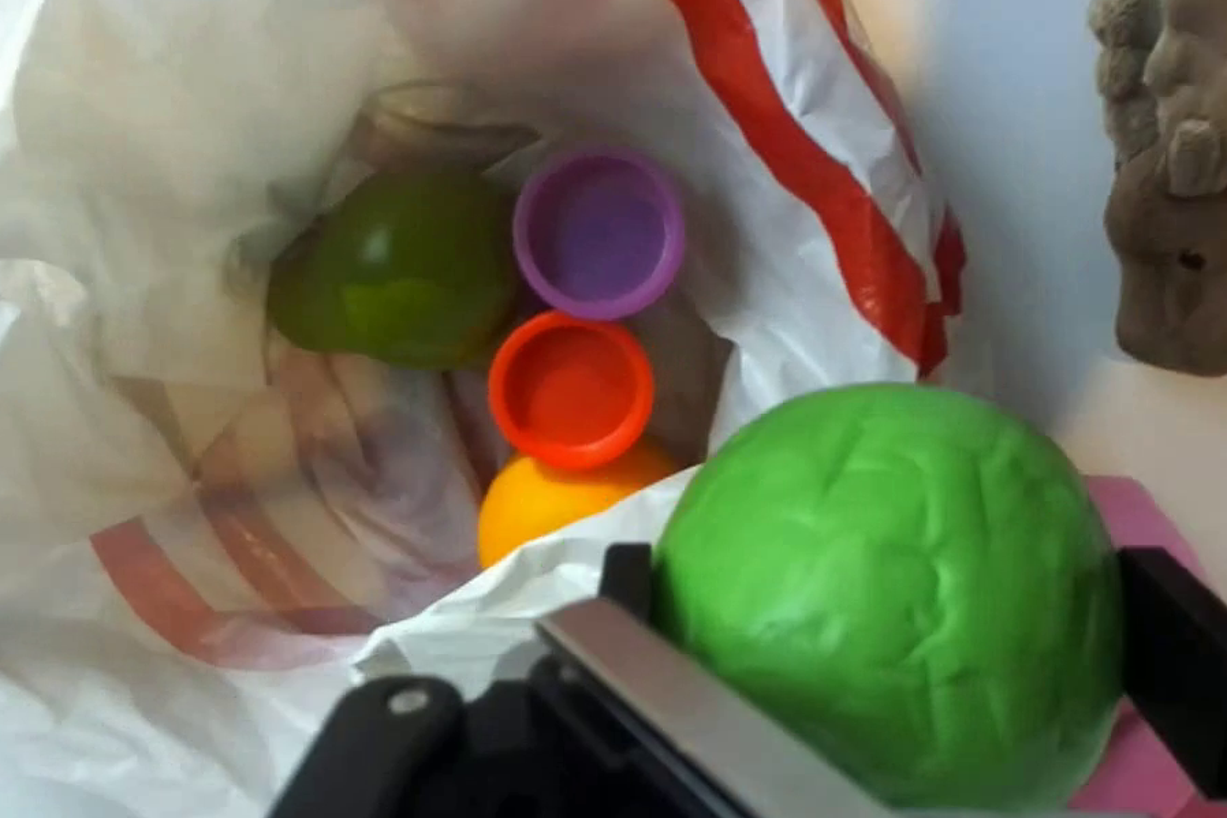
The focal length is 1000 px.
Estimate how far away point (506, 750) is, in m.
0.109
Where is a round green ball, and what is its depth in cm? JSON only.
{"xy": [888, 500], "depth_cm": 13.3}
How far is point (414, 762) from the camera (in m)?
0.096
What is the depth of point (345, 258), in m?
0.295
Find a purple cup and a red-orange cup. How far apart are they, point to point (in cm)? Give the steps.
Purple cup: pixel (599, 235), depth ≈ 29.5 cm
Red-orange cup: pixel (570, 392), depth ≈ 31.6 cm
Gap in the image plane ≈ 4.6 cm
Depth gap = 31.6 - 29.5 = 2.1 cm
Straight-line distance = √(gap in the image plane² + depth gap²) = √(4.6² + 2.1²) = 5.1 cm
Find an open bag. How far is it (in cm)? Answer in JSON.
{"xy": [94, 407], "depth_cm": 30.6}
